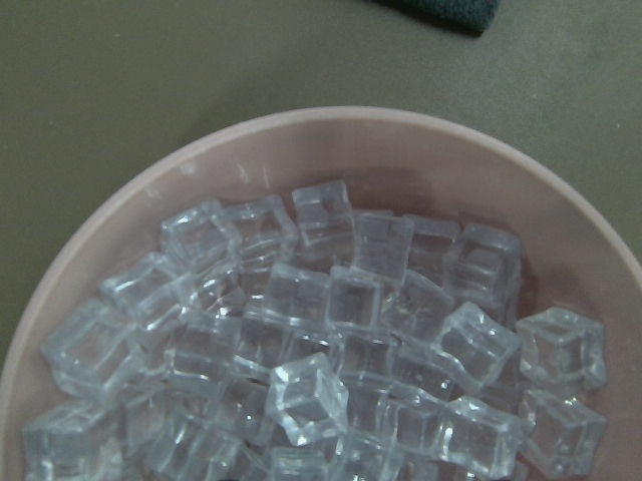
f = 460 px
- I wonder if the ice near (x=332, y=361) is further away from the camera than point (x=128, y=188). Reply YES or NO.
- YES
- how far away is point (x=570, y=150) from the camera in this shot
- 237 millimeters
- Looking at this photo, what's the depth of point (x=11, y=239)?
- 225 millimeters
- Ranking point (x=323, y=26) and point (x=426, y=248) by distance from the camera, which comes out farther?
- Point (x=323, y=26)
- In this image, is point (x=182, y=265) over 350 millimeters away from the camera? Reply YES or NO.
- NO
